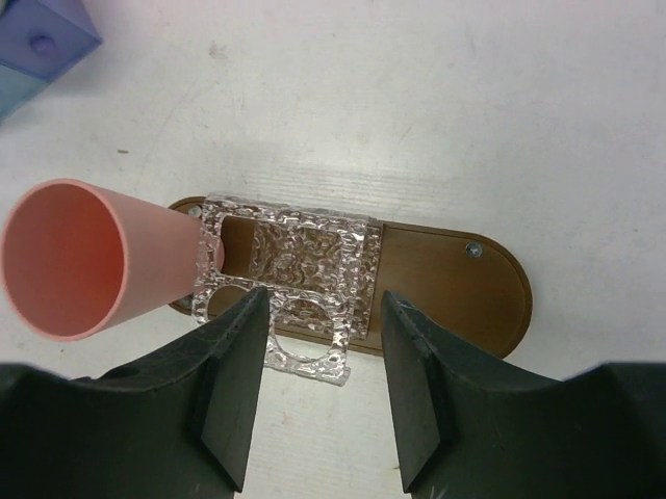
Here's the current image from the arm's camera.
A string stretched from pixel (125, 162) to the holder near (302, 260) would measure 229 mm.
Relative to the camera, pixel (188, 207) sits at a depth of 341 mm.
From the lens, pixel (125, 162) is about 388 mm away.
Pixel (642, 51) is at a depth of 285 mm.
Of pixel (485, 74) and pixel (56, 332), the one with the larger depth is pixel (485, 74).
A straight line from pixel (343, 83) to pixel (56, 332) would be 268 mm long.
In this image, the depth of pixel (596, 296) is roughly 293 mm.
